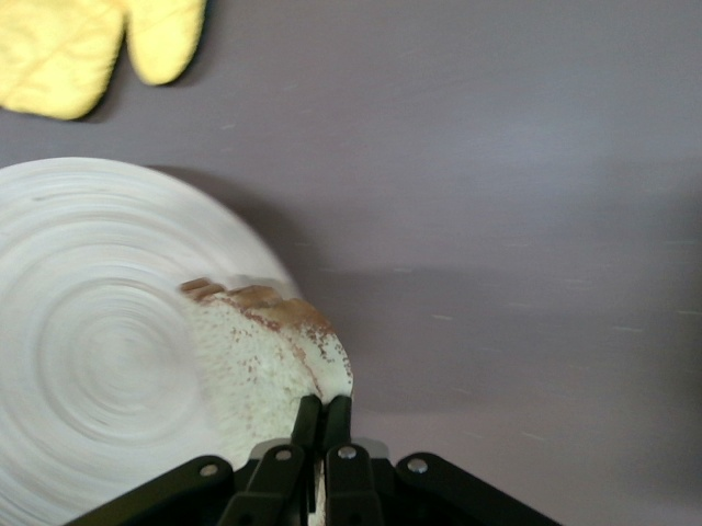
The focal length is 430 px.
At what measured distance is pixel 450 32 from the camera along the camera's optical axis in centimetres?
28.4

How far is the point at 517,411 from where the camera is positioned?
1.079 ft

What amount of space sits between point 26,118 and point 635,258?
1.469 feet

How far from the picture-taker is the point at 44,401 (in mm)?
321

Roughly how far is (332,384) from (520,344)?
216 mm

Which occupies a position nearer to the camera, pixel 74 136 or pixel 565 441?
pixel 74 136

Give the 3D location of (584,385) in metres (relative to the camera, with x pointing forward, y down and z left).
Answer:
(0.325, 0.093, -0.178)

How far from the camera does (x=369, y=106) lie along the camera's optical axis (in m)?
0.293

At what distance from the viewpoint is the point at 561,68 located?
287mm

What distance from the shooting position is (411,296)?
0.315 m

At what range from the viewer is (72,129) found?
29.7 cm

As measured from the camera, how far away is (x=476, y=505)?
93mm

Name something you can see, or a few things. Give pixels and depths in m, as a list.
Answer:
- bread (263, 356): 0.165 m
- plate (99, 330): 0.312 m

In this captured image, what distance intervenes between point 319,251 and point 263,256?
0.040 m

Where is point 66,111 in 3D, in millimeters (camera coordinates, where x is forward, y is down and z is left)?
(279, -102, 191)

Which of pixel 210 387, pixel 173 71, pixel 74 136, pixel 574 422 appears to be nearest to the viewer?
pixel 210 387

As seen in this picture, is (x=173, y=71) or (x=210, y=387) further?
(x=173, y=71)

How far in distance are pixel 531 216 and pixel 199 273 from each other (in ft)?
0.786
